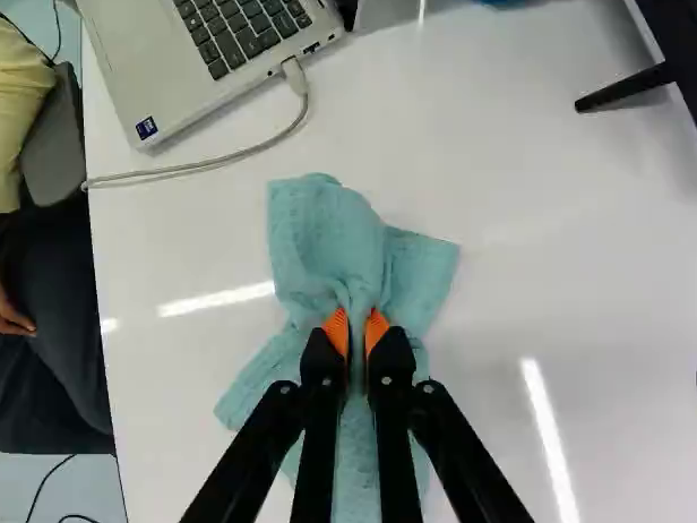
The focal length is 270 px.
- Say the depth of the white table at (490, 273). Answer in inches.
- 8.2 in
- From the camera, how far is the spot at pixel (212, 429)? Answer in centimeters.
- 20.8 cm
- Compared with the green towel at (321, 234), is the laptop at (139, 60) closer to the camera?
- No
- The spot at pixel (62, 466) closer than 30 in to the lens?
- No
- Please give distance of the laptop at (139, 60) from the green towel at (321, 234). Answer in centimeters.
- 26.9 cm
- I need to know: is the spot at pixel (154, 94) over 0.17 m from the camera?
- Yes
